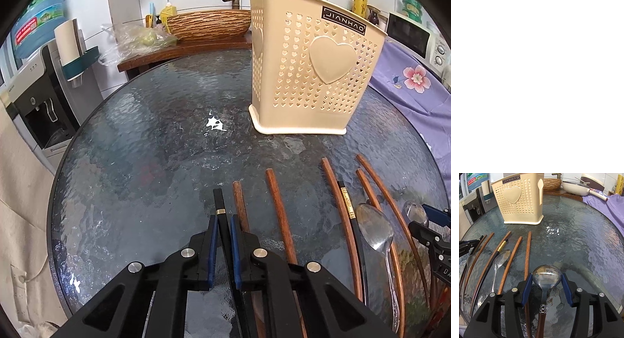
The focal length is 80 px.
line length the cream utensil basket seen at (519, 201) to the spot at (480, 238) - 167 mm.
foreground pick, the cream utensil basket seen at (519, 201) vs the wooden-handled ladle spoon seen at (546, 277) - The wooden-handled ladle spoon.
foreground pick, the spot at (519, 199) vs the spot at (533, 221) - The spot at (519, 199).
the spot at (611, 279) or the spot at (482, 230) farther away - The spot at (482, 230).
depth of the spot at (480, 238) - 193 mm.
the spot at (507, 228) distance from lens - 219 mm.
